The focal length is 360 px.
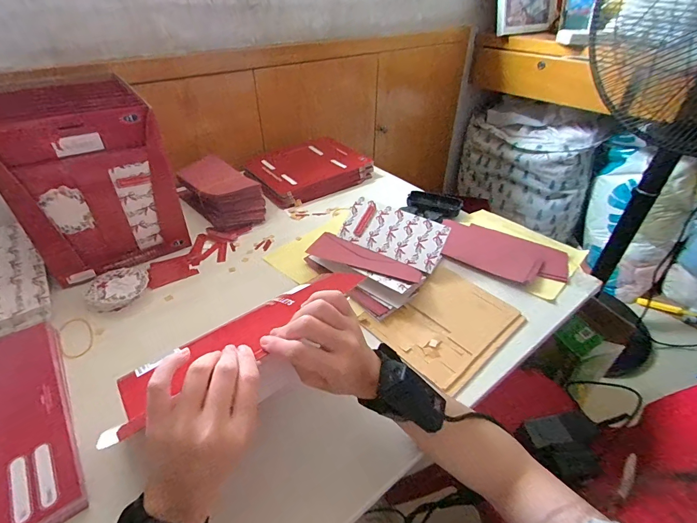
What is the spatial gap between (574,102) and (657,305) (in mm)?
765

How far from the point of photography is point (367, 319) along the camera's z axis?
0.518m

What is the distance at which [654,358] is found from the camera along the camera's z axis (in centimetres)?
113.3

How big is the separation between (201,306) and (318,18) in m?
0.776

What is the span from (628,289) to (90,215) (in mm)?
1602

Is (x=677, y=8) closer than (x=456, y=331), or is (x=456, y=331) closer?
(x=456, y=331)

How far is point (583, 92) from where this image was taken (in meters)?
1.137

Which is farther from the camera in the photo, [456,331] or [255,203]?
[255,203]

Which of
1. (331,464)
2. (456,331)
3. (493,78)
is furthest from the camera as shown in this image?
(493,78)

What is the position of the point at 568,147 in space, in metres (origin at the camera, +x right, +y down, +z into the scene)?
(0.745, -0.387, 1.218)

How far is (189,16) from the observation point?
714 mm

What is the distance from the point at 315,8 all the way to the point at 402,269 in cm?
72.8

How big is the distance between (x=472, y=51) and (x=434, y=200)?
0.877m

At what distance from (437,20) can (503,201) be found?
0.691 m

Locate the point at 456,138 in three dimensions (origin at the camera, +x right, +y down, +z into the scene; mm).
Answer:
(450, -511, 1491)

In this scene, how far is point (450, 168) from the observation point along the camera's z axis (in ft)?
5.049

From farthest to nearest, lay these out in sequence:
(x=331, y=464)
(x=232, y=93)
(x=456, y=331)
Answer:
1. (x=232, y=93)
2. (x=456, y=331)
3. (x=331, y=464)

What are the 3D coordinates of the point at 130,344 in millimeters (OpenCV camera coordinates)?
(-296, 113, 488)

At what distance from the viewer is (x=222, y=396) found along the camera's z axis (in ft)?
0.828

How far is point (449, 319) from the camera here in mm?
519

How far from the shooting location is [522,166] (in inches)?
53.06

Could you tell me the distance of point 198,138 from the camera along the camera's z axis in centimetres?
81.6

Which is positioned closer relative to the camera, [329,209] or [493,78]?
[329,209]
